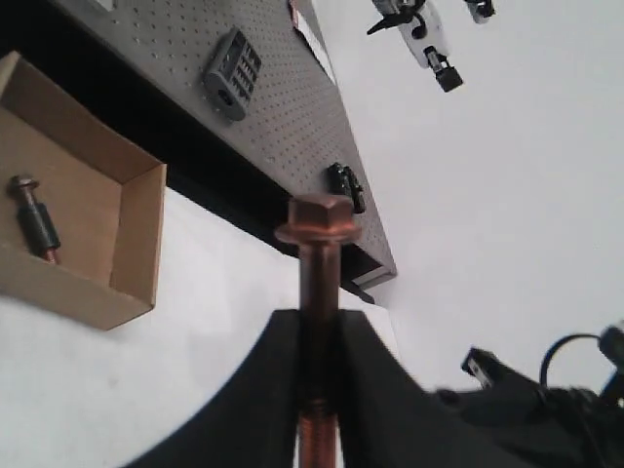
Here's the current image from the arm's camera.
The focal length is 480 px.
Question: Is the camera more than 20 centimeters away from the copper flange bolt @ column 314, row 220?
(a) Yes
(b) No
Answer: b

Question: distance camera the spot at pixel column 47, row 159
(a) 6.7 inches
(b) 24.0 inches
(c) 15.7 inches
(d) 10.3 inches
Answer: c

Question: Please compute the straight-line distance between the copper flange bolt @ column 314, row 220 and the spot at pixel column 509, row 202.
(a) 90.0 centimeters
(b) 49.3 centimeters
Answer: a

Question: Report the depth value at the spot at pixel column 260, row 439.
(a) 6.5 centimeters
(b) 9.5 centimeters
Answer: a

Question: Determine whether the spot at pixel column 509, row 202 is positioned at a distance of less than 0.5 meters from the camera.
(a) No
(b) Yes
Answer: a

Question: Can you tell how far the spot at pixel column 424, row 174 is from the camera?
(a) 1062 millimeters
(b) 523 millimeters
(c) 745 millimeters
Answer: a

